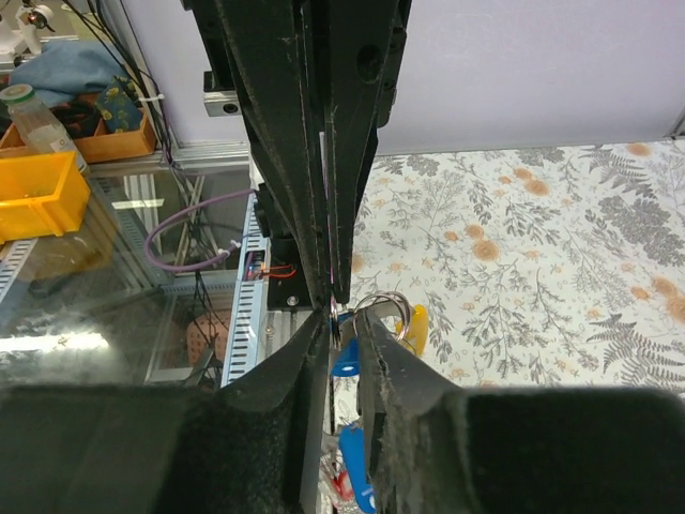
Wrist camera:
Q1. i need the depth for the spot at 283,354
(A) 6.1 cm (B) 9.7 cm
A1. B

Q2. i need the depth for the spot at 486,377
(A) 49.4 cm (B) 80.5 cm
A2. A

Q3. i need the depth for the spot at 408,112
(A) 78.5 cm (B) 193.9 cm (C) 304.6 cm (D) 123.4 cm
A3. A

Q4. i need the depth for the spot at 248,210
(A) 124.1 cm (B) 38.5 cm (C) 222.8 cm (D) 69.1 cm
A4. D

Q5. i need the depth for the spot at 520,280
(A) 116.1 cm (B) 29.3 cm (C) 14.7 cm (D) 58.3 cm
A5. D

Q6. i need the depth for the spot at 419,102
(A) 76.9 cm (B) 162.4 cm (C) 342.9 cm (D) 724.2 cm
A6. A

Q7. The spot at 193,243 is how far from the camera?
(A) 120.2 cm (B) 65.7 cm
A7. B

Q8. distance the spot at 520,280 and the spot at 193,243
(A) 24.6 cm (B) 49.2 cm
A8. B

